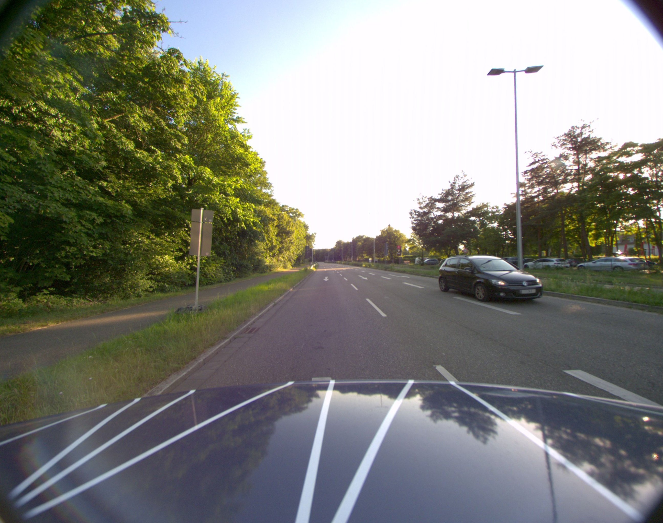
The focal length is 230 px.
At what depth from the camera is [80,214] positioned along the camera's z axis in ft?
24.7

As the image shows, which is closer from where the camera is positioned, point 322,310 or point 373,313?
point 373,313

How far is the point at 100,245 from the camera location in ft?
26.0

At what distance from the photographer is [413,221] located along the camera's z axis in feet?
132

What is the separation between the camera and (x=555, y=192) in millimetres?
39172

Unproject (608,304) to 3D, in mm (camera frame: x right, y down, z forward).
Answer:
(8056, 1185, 6808)

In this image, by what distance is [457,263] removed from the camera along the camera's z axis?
9.48m

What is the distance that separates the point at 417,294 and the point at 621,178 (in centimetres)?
3637

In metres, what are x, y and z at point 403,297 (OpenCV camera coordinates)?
(3.04, 1.44, 9.97)

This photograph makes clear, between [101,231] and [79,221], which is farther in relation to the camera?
[101,231]

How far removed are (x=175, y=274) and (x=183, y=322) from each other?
759 cm

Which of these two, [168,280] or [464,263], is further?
[168,280]

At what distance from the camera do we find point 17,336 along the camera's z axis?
192 inches

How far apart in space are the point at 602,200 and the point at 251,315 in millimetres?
43714

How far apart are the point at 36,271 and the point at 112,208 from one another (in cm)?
267

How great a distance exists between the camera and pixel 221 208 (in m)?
12.1

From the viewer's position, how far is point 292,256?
5156cm

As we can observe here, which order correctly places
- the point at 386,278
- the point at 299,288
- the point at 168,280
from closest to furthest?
the point at 168,280 → the point at 299,288 → the point at 386,278

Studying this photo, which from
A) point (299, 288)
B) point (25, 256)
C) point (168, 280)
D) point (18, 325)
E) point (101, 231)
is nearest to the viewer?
point (18, 325)

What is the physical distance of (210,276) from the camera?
14.7m

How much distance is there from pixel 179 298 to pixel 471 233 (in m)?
36.1

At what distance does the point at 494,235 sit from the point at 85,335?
59.7 meters

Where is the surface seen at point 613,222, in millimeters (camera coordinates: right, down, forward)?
(34033, -5021, 28203)
